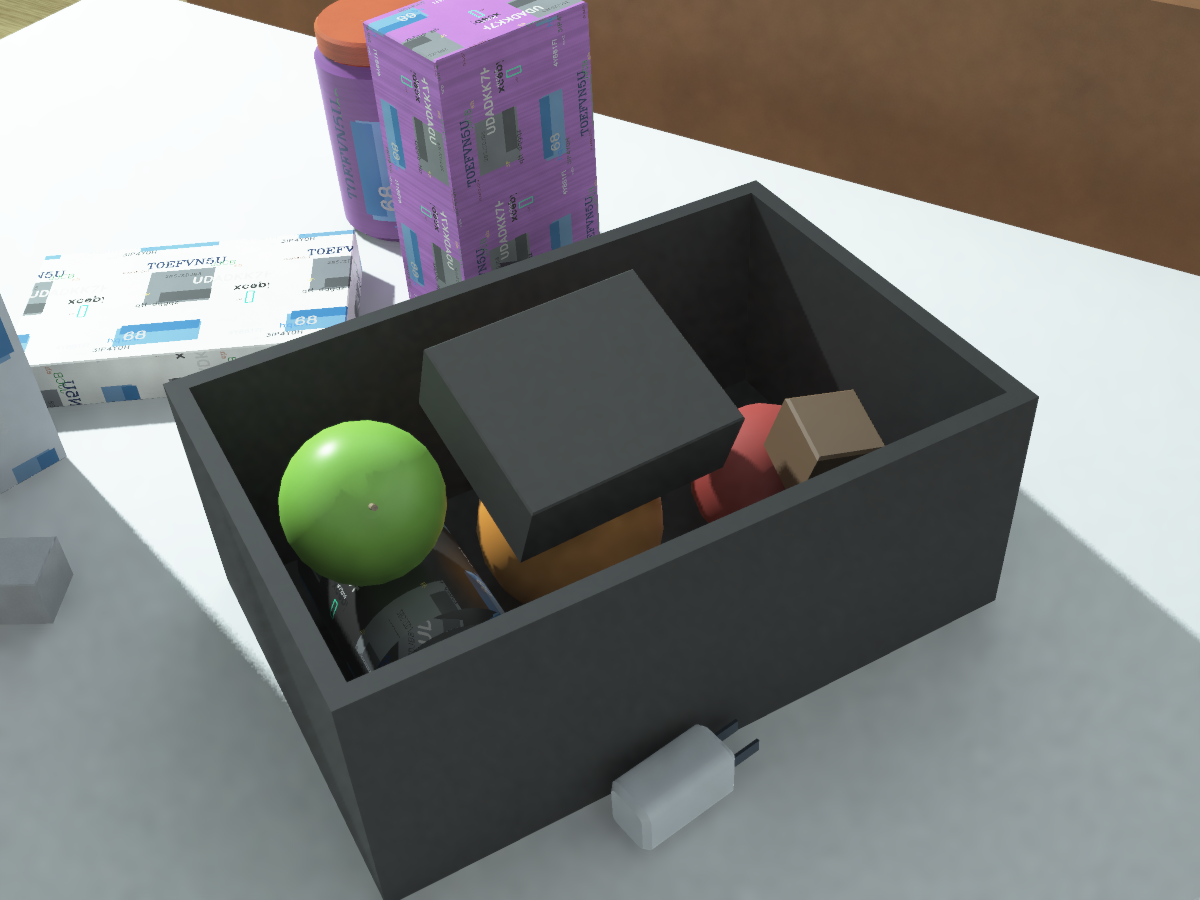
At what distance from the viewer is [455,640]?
462mm

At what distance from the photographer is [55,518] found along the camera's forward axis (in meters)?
0.693

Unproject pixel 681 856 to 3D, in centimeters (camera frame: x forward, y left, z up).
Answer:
(53.2, -3.2, -15.8)

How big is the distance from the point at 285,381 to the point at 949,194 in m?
0.548

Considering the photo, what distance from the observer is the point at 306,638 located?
0.466 m

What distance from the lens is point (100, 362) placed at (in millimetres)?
742

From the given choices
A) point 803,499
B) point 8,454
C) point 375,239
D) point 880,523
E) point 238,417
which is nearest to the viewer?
point 803,499

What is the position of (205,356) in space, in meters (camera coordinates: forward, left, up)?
(0.746, 0.215, 0.051)

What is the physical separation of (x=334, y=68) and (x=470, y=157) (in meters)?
0.144

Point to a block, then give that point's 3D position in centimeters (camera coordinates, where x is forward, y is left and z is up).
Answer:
(819, 435), at (57.1, -9.2, 0.6)

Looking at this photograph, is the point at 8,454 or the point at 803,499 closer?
the point at 803,499

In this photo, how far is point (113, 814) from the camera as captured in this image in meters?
0.559

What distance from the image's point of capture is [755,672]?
0.557 metres

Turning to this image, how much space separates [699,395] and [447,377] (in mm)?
103

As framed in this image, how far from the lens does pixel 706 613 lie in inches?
20.29

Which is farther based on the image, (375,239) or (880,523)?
(375,239)

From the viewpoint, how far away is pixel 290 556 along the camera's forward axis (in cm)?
65.5

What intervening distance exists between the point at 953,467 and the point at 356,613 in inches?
9.72

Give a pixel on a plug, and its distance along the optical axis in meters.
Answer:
(676, 784), 0.526 meters
